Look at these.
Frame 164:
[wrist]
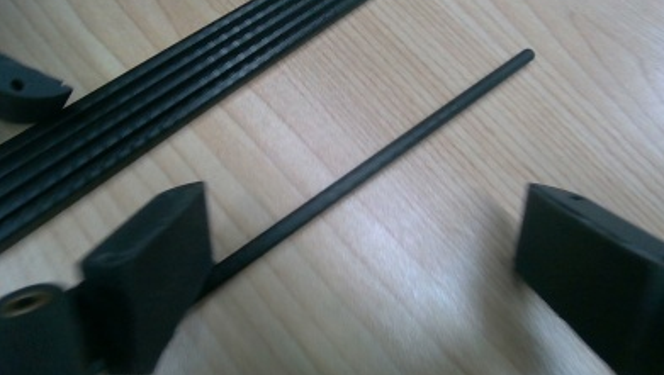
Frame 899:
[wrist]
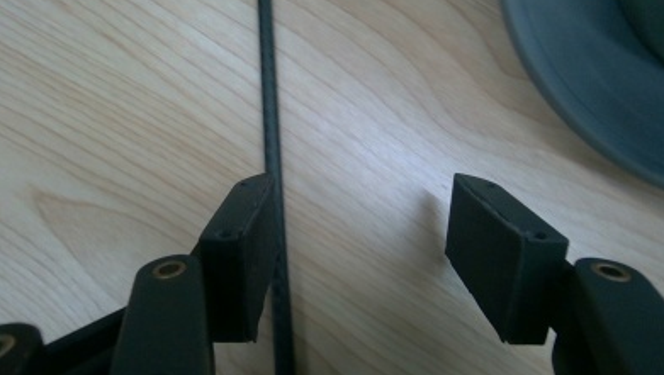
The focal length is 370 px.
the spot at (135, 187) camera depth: 117 mm.
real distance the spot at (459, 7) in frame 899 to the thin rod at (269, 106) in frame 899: 75 mm.
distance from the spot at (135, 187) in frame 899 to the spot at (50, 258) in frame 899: 33 mm.
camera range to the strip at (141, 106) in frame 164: 113 mm.
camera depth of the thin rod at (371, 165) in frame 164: 108 mm.
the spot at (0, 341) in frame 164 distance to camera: 48 mm.
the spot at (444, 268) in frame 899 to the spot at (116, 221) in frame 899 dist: 103 mm.
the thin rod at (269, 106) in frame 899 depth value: 121 mm.
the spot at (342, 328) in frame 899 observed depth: 111 mm.
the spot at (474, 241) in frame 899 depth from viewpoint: 82 mm.
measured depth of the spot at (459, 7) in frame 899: 128 mm.
